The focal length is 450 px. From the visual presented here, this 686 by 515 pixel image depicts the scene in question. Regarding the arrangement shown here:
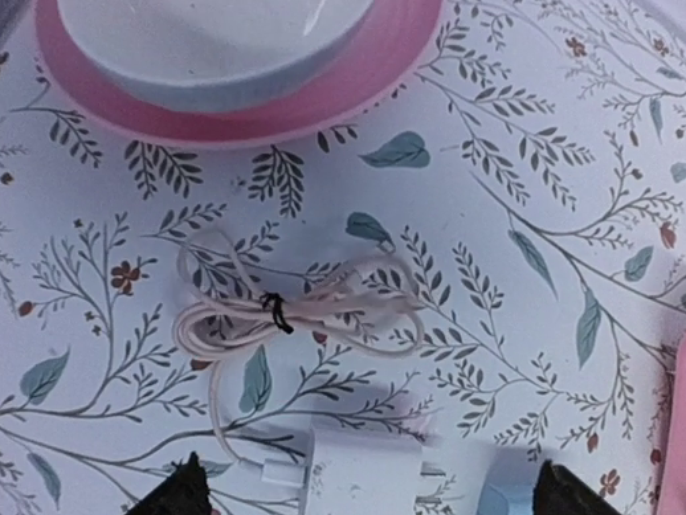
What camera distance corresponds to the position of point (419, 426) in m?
0.186

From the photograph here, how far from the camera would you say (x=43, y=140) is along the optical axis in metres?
0.175

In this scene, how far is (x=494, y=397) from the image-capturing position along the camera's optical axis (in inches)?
7.58

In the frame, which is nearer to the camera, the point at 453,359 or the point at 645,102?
the point at 453,359

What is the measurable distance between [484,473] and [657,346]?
0.419 feet

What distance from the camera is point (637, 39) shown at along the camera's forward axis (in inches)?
9.57

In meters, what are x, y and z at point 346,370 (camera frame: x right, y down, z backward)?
(0.001, 0.047, -0.184)

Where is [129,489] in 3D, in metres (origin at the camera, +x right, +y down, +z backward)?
(-0.093, 0.098, -0.162)

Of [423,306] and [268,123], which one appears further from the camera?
[423,306]

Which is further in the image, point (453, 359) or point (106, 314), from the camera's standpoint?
point (453, 359)

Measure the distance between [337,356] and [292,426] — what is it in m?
0.035

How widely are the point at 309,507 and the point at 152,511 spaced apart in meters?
0.087

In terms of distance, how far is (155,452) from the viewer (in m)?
0.167

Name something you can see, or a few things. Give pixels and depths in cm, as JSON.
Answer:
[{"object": "white plug", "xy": [362, 479], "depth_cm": 15.2}, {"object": "white bowl", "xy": [229, 32], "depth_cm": 17.6}]

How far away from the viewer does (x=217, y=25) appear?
0.573ft

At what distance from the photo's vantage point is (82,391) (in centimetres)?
16.5

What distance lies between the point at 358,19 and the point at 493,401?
0.168 m

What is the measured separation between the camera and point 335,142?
19.7cm
